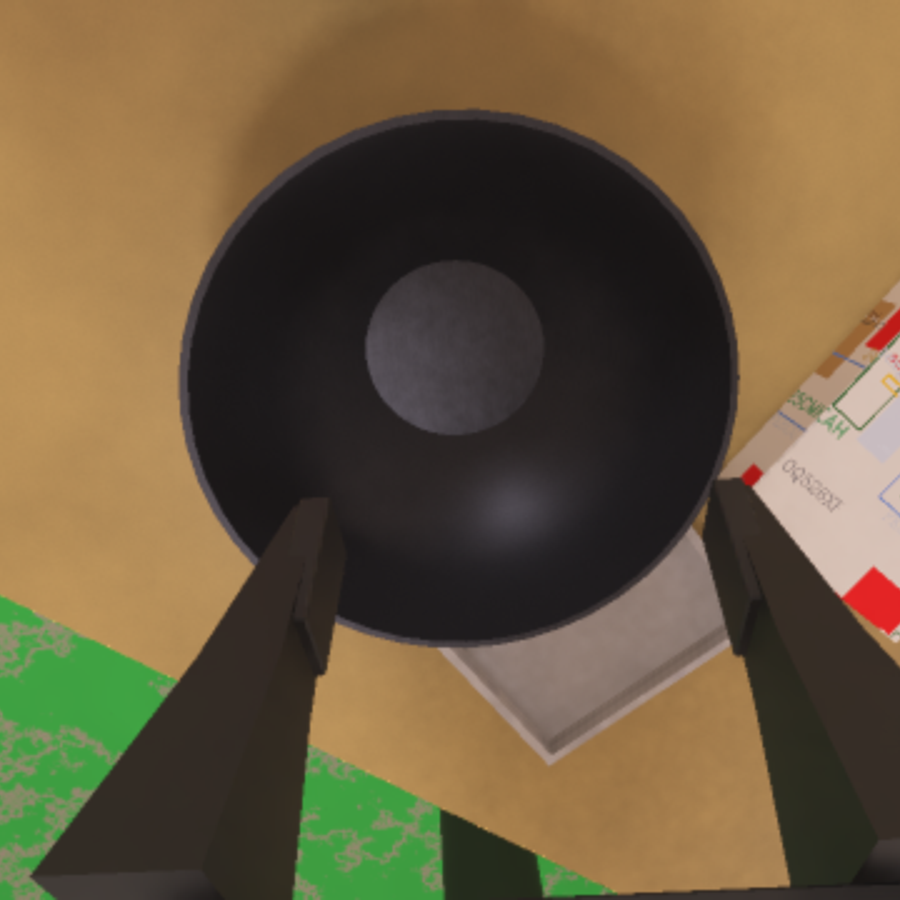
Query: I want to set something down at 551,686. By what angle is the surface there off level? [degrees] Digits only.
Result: 0
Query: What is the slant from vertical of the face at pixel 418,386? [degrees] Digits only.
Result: 90
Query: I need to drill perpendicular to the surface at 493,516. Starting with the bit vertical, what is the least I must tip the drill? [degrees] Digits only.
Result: 49
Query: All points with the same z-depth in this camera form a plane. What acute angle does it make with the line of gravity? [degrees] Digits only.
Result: 69
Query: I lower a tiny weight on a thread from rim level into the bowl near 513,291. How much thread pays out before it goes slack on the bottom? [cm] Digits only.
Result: 7.2
